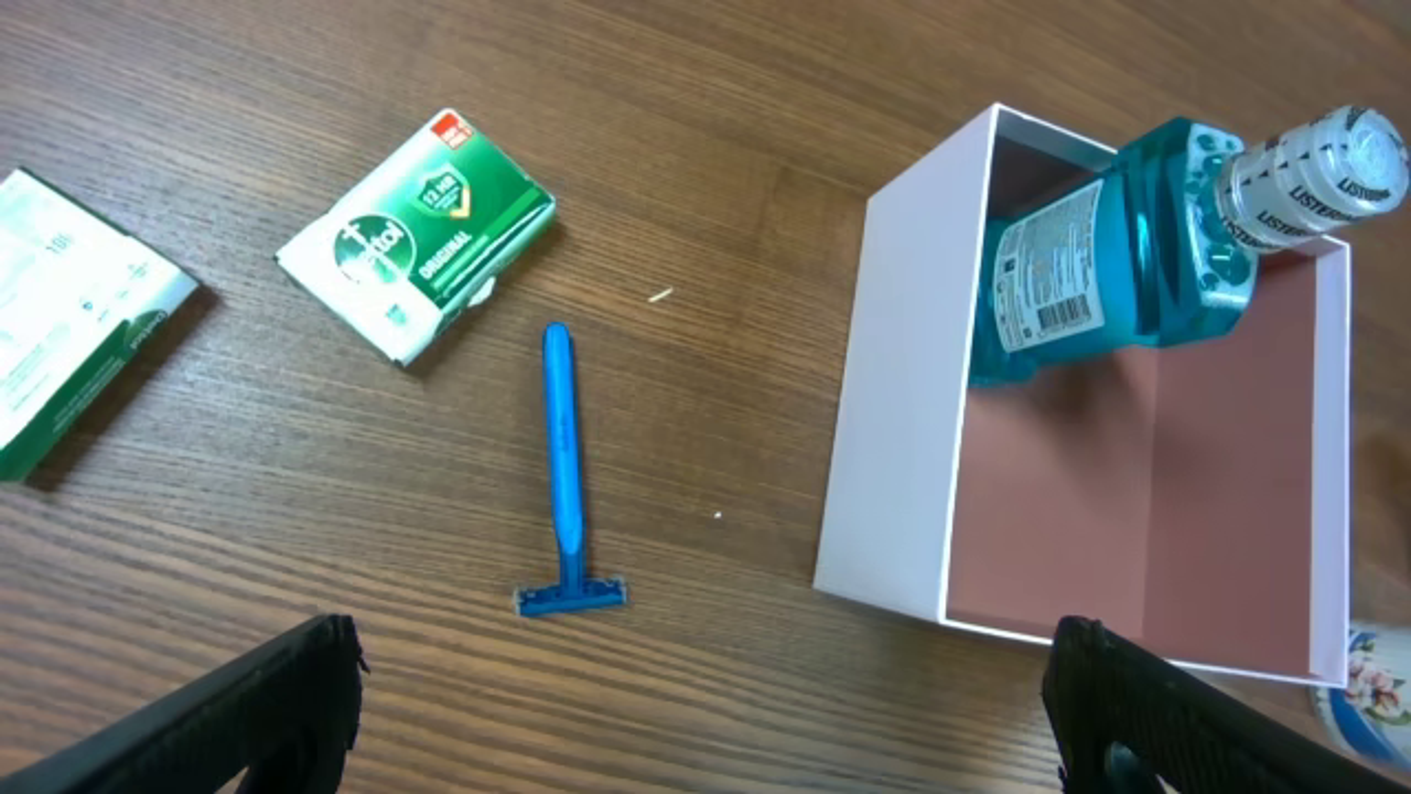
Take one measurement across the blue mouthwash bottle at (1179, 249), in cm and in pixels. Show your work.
Actual size ≈ 7.6 cm
Endpoints: (1124, 148), (1225, 332)
Apparent size = √((1225 - 1124)² + (332 - 148)²) = 210 px
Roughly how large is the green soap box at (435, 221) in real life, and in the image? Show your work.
Actual size ≈ 8.5 cm
Endpoints: (341, 316), (503, 154)
Apparent size = √((503 - 341)² + (316 - 154)²) = 229 px
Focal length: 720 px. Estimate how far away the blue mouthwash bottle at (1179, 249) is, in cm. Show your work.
Distance = focal length · actual size / apparent size = 720 · 7.6 / 210 = 26.1 cm
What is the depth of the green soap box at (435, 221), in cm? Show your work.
Distance = focal length · actual size / apparent size = 720 · 8.5 / 229 = 26.7 cm
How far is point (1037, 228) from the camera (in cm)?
29.6
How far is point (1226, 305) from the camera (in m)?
0.231
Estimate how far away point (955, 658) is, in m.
0.331
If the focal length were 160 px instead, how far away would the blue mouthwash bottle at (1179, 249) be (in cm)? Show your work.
Distance = focal length · actual size / apparent size = 160 · 7.6 / 210 = 5.8 cm
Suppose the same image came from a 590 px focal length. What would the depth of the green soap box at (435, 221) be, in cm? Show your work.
Distance = focal length · actual size / apparent size = 590 · 8.5 / 229 = 21.9 cm
